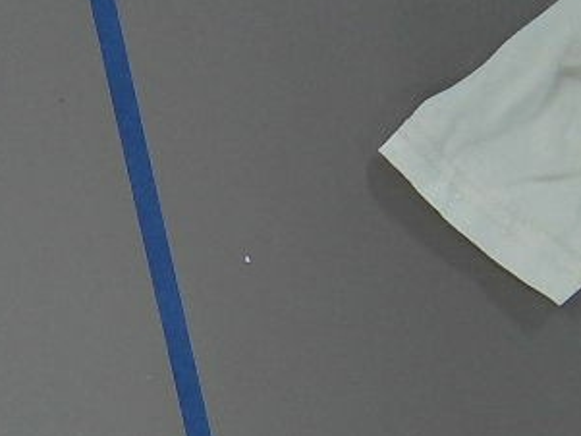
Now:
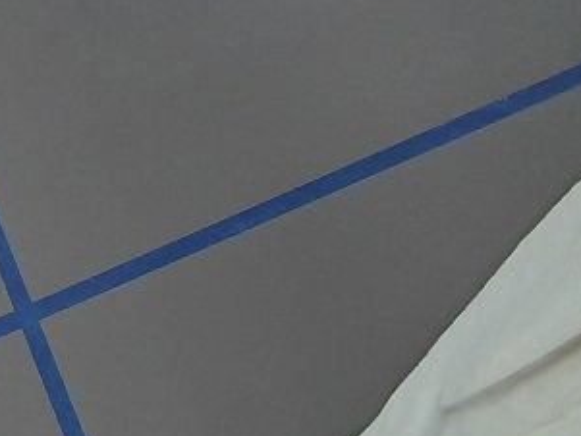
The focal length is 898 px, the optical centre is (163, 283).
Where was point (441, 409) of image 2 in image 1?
[560, 67]
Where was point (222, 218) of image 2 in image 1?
out of view
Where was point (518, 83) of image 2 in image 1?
out of view
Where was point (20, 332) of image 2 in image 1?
out of view
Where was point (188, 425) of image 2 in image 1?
[251, 37]
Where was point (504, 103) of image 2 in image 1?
out of view
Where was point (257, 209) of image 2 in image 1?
out of view
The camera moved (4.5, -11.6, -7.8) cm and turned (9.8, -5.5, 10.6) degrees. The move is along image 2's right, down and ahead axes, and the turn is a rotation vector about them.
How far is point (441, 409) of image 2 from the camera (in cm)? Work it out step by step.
Match in image 1: (560, 67)
Lens distortion: small
With the camera's turn undone = (560, 67) rotated by (-9.8, 5.5, -10.6) degrees = (618, 140)
Parallax in y = 140 - 409 = -269 px
Pixels from centre = 140 - 283 = -143 px
Depth = (focal length · move down - pixels from centre · move ahead) / parallax = (898 · (-11.6) - (-143) · (-7.8)) / (-269) = (-10416.8 - 1115.4) / (-269) = -11532.2 / (-269) = 42.9 cm
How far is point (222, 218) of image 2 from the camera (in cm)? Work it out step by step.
Match in image 1: out of view, so can't triangulate
Estimated depth ≈ 46.1 cm
